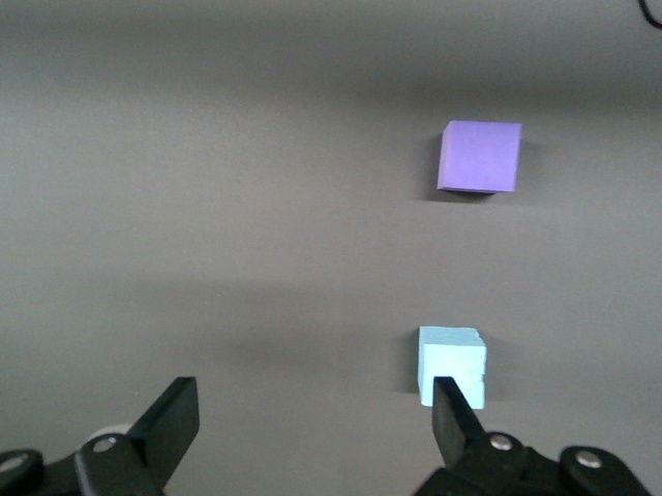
Distance of the spot at column 148, row 145 from the lens?
Options: 80.3 centimetres | 237.8 centimetres | 46.6 centimetres | 138.1 centimetres

46.6 centimetres

The spot at column 513, row 346 nearer to the lens than the spot at column 47, row 319?
Options: No | Yes

Yes

Depth estimate for the spot at column 179, row 127, please.
Options: 45.8 centimetres | 132.6 centimetres | 77.9 centimetres | 26.9 centimetres

45.8 centimetres

